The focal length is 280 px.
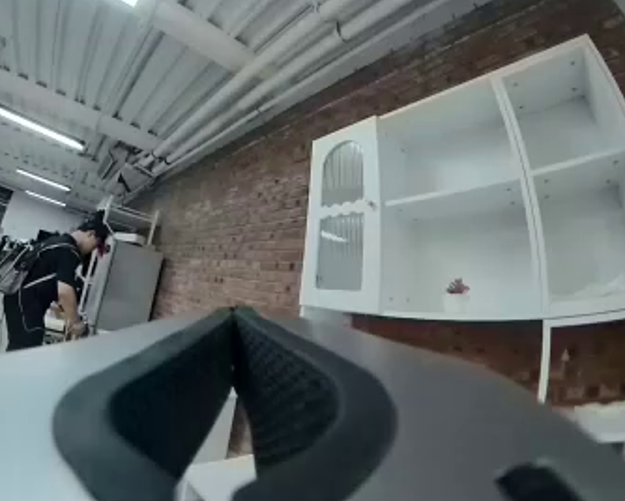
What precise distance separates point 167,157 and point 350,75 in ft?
7.305

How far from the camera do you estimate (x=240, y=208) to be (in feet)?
6.606

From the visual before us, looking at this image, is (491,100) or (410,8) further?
(410,8)

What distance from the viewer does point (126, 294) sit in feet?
7.910

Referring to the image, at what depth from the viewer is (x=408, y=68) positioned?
1235 mm

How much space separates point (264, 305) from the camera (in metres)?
1.638

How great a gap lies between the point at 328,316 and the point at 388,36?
1.334 meters

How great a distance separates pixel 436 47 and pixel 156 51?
2008mm

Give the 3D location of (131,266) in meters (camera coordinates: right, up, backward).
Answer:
(-1.712, -0.238, -2.437)

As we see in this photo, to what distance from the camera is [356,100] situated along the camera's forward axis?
4.725 feet

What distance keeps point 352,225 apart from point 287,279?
0.709 metres

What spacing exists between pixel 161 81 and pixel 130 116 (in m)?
0.985

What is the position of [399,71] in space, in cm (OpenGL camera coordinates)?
(48.9, 86.2, -127.2)

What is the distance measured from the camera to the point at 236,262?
1.909m

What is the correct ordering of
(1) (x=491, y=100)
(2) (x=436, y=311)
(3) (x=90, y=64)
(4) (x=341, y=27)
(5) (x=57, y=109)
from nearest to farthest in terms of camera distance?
(1) (x=491, y=100) < (2) (x=436, y=311) < (4) (x=341, y=27) < (3) (x=90, y=64) < (5) (x=57, y=109)

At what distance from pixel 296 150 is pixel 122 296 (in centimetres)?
214.0

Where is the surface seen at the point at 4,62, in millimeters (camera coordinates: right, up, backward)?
(-3213, 1815, -1394)

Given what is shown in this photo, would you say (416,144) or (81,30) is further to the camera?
(81,30)

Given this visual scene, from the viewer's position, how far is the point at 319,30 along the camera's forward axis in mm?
1224

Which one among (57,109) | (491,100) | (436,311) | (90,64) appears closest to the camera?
(491,100)

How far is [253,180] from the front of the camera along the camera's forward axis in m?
1.973

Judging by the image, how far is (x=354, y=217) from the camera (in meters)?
0.954

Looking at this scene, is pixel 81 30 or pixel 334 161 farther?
pixel 81 30
